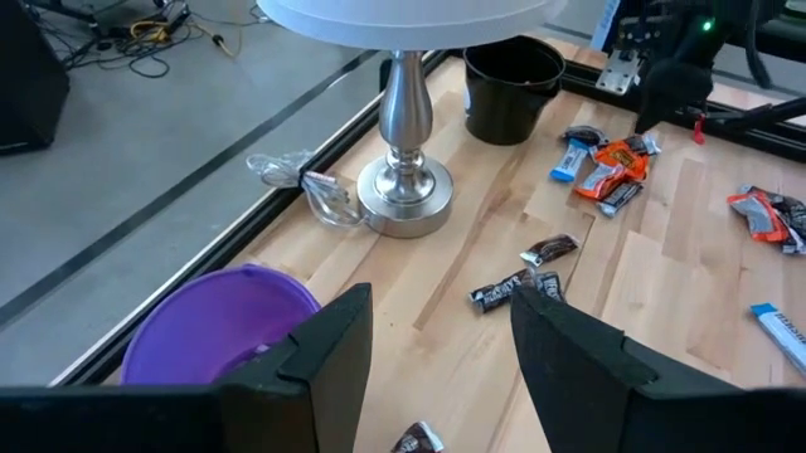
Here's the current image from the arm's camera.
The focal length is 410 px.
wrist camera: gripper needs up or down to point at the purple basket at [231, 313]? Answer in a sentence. The gripper should go down.
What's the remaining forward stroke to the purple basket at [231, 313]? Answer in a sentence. That'd be 22.9 cm.
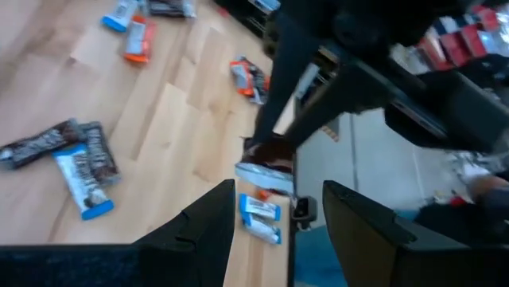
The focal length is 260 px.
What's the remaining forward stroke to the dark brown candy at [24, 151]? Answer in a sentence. That'd be 16.4 cm.
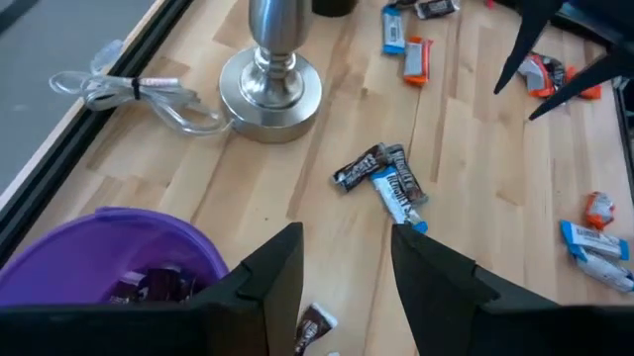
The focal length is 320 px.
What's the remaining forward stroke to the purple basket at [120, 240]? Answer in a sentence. That'd be 12.5 cm.
